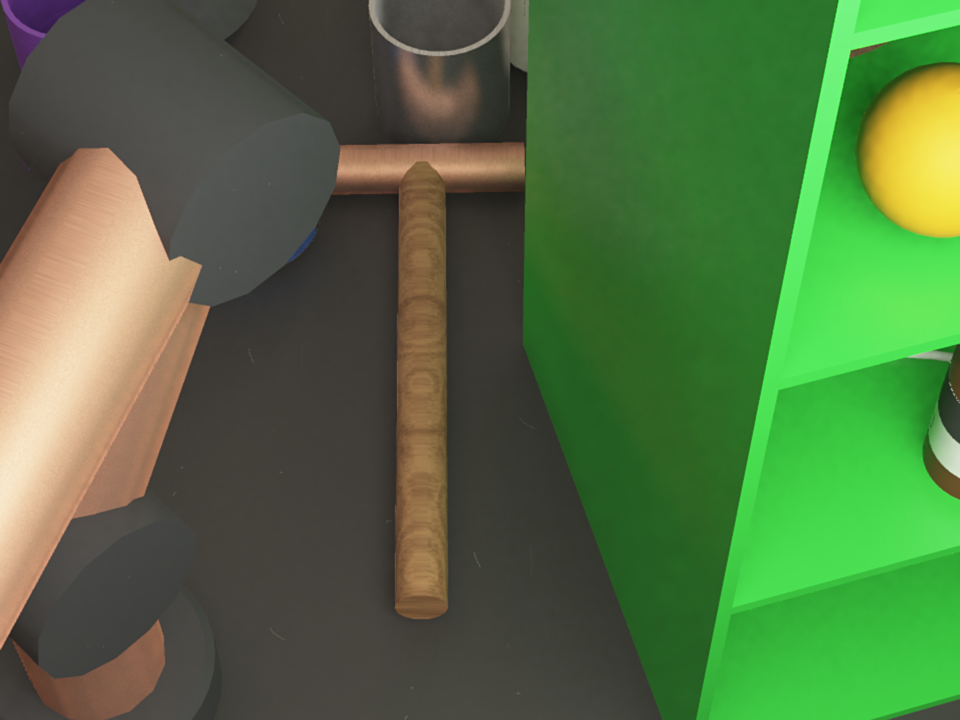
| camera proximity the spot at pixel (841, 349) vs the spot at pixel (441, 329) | spot at pixel (841, 349) |
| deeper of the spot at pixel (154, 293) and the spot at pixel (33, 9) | spot at pixel (33, 9) |
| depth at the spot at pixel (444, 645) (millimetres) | 946 |
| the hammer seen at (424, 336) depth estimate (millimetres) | 1014 |
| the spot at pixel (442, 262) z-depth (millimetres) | 1047 |
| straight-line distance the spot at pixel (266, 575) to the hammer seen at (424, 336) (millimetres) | 145 |
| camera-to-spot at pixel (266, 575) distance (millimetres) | 968 |
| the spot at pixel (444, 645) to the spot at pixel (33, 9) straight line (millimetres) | 411 |
